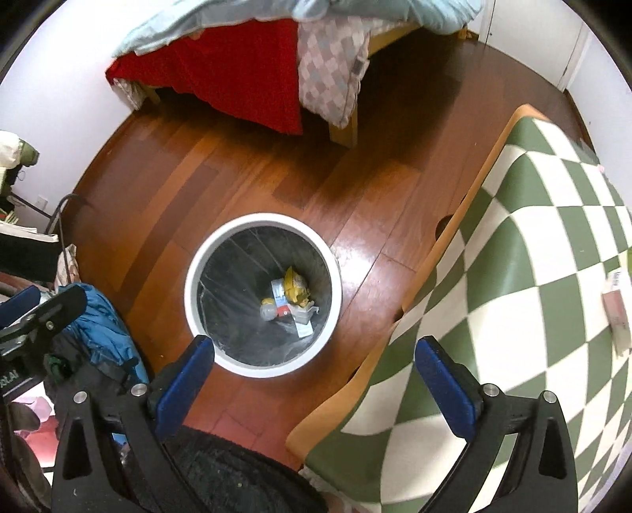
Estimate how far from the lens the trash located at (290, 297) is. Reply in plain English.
The trash located at (290, 297) has a depth from the camera of 53.0 cm.
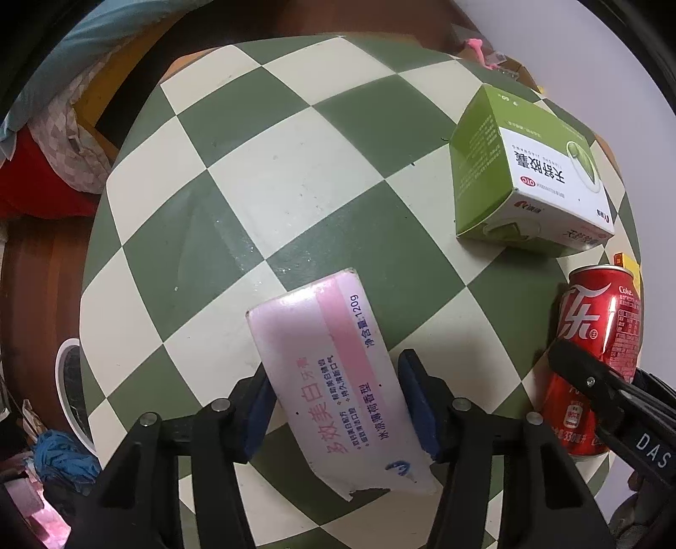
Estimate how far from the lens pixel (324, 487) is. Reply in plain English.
Pixel (324, 487) has a depth from the camera of 12.1 cm.
